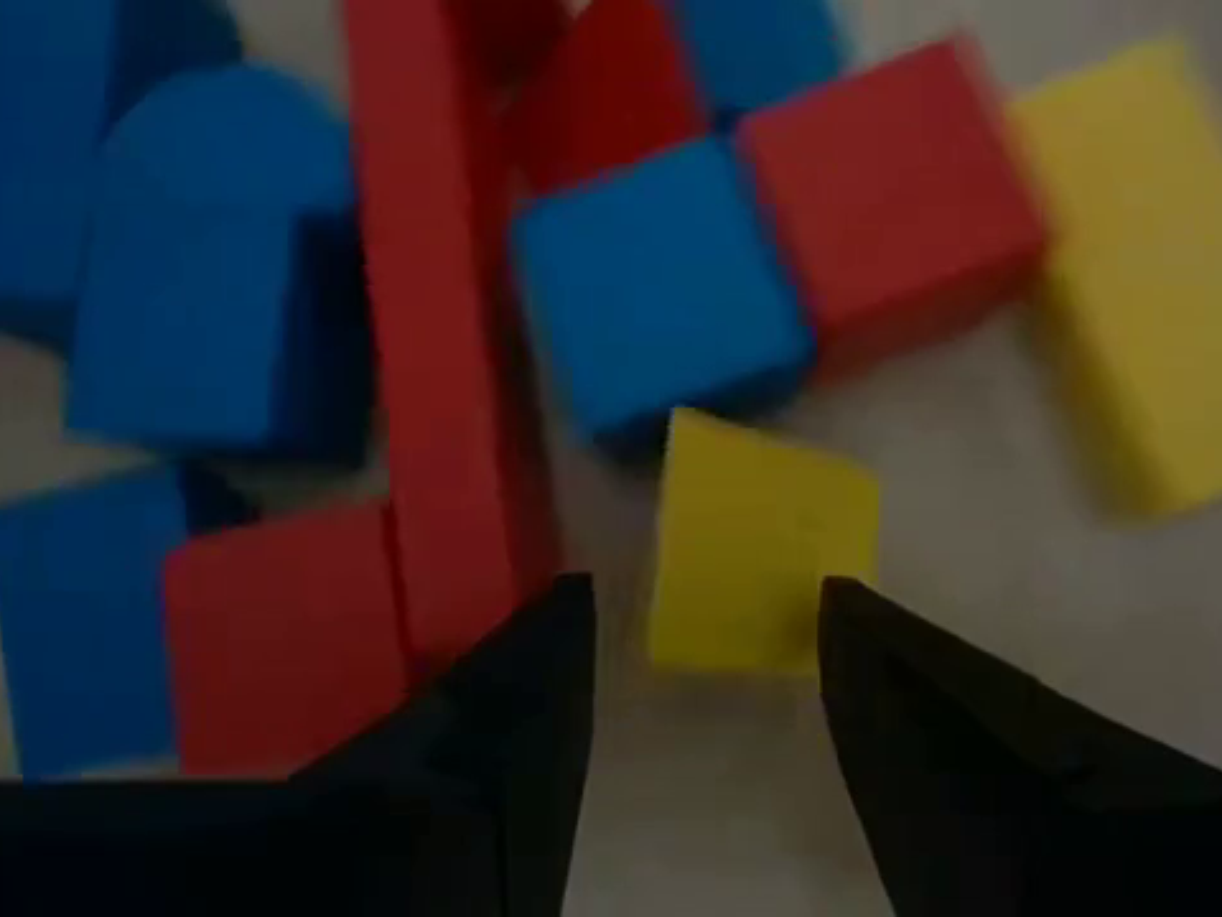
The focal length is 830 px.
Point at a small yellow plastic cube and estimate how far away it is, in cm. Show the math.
Location: (759, 541)
Endpoints: (754, 672), (778, 436)
Span in pixels = sqrt((778 - 754)^2 + (672 - 436)^2) = 237 px
Actual span: about 3.1 cm
Distance = focal length * actual span / span in pixels = 830 * 3.1 / 237 = 10.9 cm
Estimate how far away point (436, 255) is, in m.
0.109
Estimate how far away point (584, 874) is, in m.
0.122
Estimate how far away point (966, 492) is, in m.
0.124
